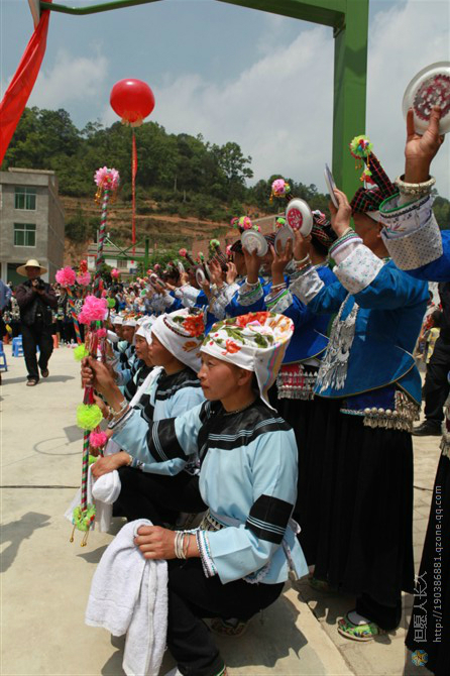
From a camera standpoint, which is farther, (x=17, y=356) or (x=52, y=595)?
(x=17, y=356)

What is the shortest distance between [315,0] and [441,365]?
405 cm

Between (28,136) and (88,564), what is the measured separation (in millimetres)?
77707

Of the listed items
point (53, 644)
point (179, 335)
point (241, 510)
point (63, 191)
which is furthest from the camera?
point (63, 191)

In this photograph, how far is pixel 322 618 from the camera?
7.91ft

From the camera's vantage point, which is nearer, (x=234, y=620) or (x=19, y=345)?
(x=234, y=620)

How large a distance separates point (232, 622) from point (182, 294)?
149 inches

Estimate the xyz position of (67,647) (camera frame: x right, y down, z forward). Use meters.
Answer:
(-0.70, 1.37, 2.18)

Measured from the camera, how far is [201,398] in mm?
2711

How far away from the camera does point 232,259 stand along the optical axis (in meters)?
3.94

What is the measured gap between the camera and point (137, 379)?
3992 mm

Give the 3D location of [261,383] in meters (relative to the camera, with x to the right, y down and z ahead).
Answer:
(0.14, 0.18, 1.94)

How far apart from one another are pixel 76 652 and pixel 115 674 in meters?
0.23

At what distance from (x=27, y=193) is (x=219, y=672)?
3732cm

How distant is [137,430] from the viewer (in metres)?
2.29

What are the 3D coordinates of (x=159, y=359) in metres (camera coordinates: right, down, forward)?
(-0.37, 0.12, 2.83)

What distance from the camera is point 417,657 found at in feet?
6.08

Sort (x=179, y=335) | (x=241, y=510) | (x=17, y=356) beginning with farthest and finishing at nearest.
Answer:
(x=17, y=356)
(x=179, y=335)
(x=241, y=510)

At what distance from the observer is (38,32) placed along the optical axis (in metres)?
3.55

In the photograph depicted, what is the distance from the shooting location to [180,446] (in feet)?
7.36

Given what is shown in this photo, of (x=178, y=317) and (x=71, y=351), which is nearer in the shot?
(x=178, y=317)

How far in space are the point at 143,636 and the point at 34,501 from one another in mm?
2233

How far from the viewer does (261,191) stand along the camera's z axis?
76562mm
